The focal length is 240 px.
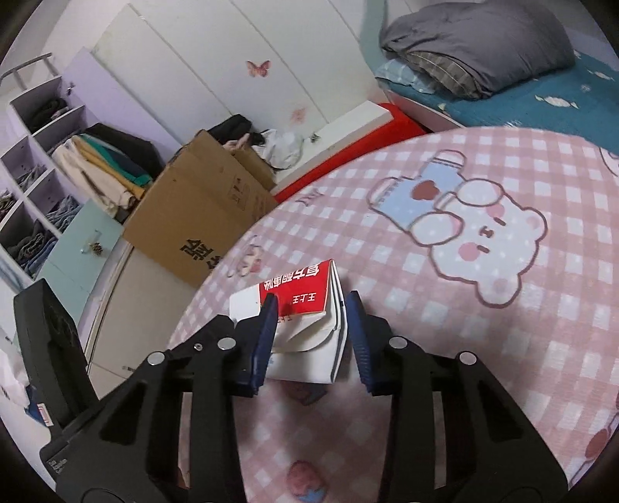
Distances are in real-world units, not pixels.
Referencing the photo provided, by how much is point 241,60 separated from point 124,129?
2.563 ft

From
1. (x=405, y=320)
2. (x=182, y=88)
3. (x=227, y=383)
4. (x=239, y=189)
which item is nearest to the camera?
(x=227, y=383)

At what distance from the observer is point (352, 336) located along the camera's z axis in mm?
95

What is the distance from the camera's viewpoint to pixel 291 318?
128 millimetres

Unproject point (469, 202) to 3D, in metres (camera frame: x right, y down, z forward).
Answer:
(0.102, -0.022, 0.128)

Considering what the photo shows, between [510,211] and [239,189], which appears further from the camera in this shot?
[239,189]

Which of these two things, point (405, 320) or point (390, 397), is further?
point (405, 320)

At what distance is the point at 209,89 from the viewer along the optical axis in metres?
1.025

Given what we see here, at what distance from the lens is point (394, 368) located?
0.067 meters

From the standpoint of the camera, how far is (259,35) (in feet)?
2.834

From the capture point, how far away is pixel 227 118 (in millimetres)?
1154

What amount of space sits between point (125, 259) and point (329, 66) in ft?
4.373

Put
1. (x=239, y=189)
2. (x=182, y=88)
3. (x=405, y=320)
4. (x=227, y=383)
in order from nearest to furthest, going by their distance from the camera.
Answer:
(x=227, y=383) → (x=405, y=320) → (x=239, y=189) → (x=182, y=88)

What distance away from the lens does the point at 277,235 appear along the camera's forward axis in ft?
0.771

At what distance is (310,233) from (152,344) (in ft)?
2.775

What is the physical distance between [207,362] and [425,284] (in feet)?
0.368

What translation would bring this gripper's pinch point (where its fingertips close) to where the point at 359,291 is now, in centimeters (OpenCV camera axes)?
(2.9, -0.3, 1.4)

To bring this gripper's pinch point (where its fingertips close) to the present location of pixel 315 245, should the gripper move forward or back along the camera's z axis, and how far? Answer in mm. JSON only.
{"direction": "forward", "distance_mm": 65}

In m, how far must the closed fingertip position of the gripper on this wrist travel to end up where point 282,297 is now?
0.021

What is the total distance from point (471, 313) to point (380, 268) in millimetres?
64

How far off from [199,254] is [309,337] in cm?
83.2

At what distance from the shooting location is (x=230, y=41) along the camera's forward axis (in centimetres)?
86.2

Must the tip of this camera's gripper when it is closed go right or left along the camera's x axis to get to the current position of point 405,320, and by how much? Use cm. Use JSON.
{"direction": "right", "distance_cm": 4.9}

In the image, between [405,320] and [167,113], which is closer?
[405,320]

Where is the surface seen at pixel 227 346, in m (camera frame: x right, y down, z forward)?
(-0.030, 0.038, 0.075)

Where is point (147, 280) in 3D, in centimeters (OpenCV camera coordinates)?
(-66.1, 17.4, 79.0)

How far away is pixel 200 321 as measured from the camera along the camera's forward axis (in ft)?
0.756
